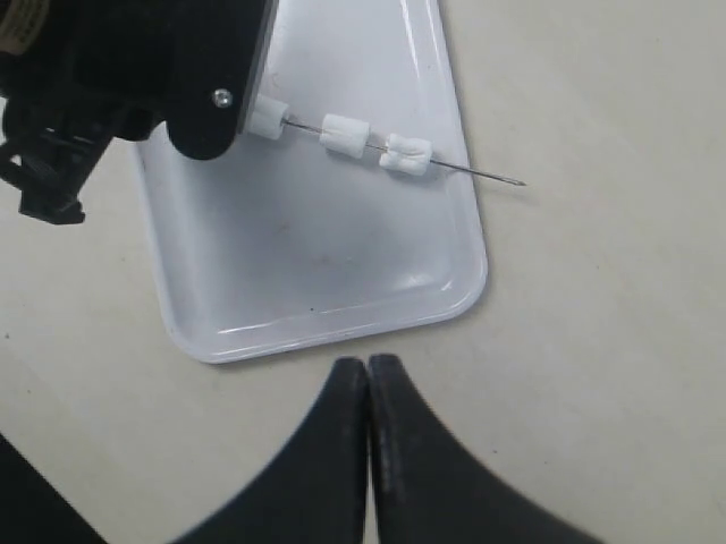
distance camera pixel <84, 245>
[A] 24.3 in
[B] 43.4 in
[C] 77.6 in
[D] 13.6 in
D
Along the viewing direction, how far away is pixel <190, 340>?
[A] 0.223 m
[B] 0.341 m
B
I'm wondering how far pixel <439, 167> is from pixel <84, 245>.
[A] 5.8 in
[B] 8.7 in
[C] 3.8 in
B
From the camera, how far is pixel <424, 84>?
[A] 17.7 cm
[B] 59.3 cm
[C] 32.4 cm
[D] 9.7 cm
C
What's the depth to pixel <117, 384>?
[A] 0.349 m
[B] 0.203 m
A
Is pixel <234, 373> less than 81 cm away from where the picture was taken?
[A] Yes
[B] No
A
